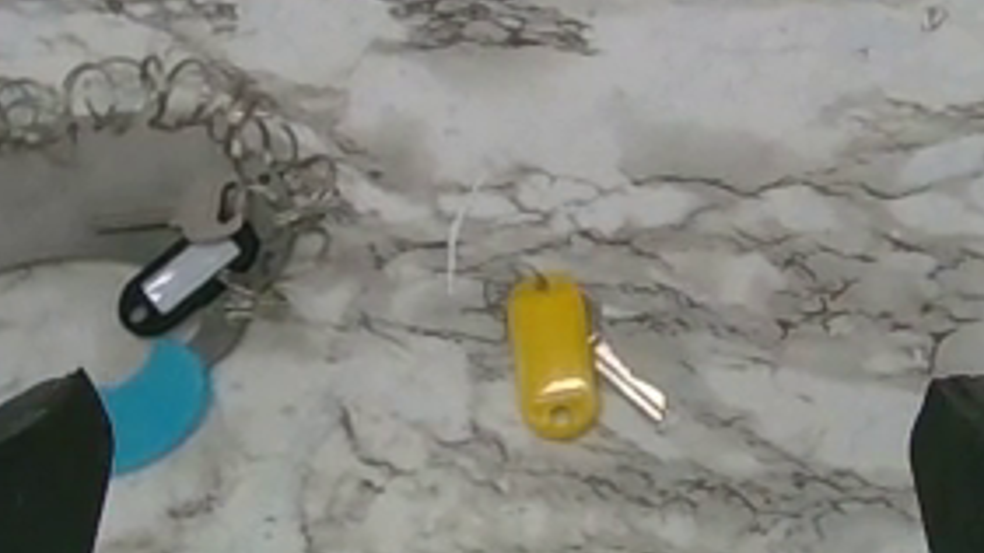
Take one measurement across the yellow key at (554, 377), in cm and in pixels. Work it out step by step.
Actual size ≈ 4.7 cm
Edges: (547, 273), (558, 437)
Size in the image = sqrt((558 - 547)^2 + (437 - 273)^2) = 164 px
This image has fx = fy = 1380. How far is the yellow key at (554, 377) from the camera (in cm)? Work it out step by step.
Distance = focal length * actual size / size in the image = 1380 * 4.7 / 164 = 39.5 cm
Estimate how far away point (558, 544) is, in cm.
37.5
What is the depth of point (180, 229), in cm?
43.0
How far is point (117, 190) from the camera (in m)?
0.442
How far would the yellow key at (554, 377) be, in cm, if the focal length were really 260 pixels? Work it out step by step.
Distance = focal length * actual size / size in the image = 260 * 4.7 / 164 = 7.5 cm
